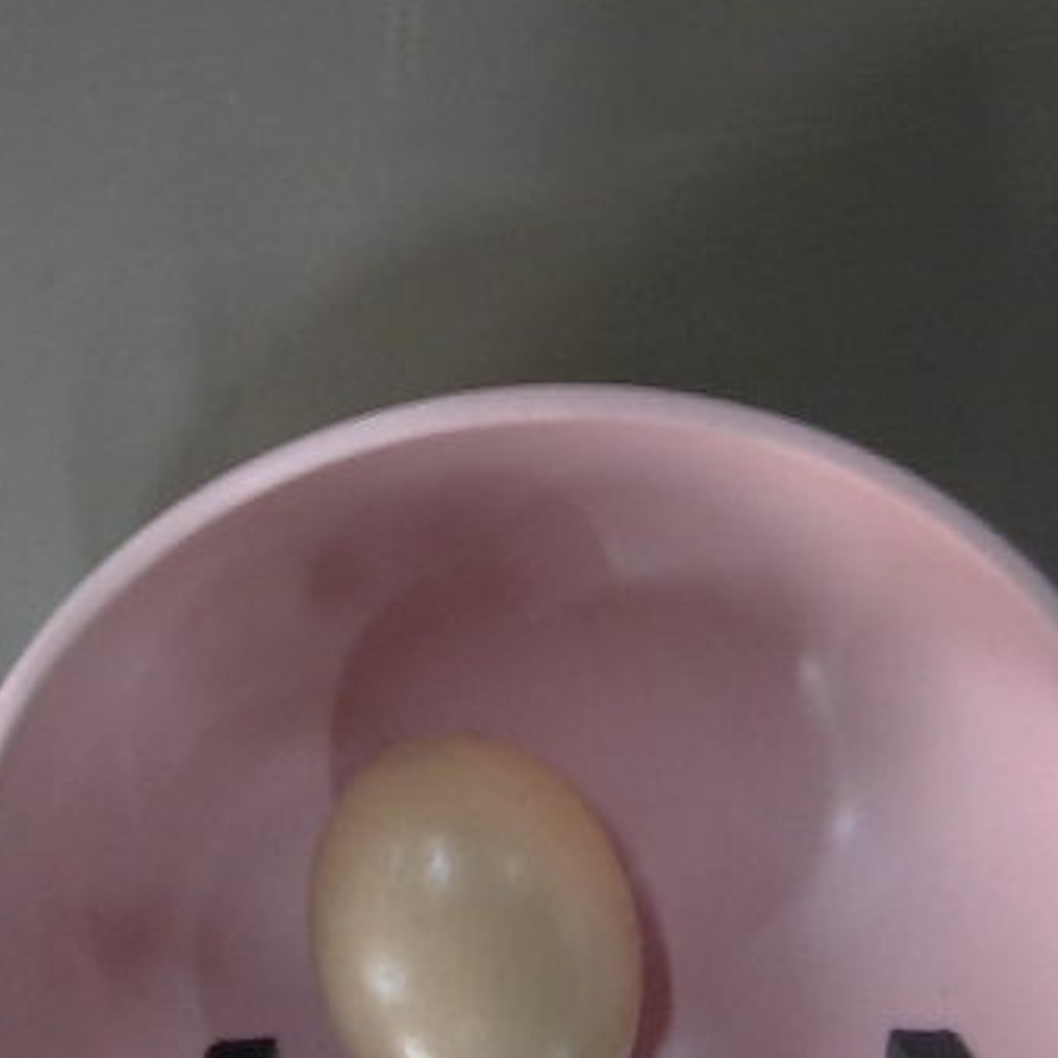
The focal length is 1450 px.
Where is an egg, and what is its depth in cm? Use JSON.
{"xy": [472, 912], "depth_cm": 18.2}
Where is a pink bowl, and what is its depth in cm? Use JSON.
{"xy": [864, 761], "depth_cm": 19.1}
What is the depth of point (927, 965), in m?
0.188
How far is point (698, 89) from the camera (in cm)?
18.1
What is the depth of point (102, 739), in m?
0.167
